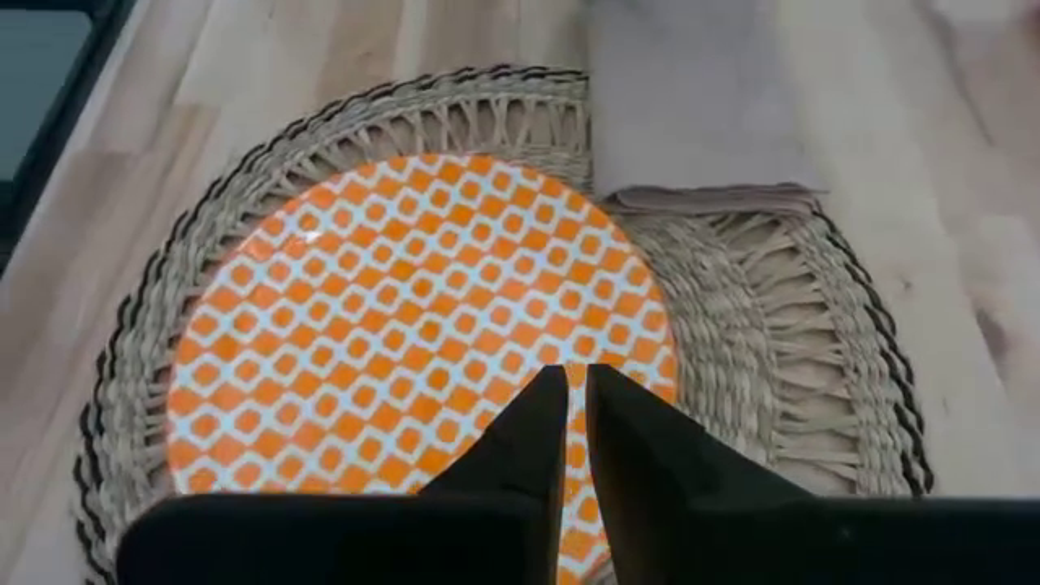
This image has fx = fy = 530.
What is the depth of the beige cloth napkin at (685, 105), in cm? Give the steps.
Real span ≈ 12.4 cm
Edge pixels: (591, 107), (793, 103)
Span in pixels = √((793 − 591)² + (107 − 103)²) = 202 px
Depth = focal length × real span / span in pixels = 530 × 12.4 / 202 = 32.5 cm
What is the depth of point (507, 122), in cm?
31.1
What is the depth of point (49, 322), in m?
0.258
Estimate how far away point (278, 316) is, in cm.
24.2
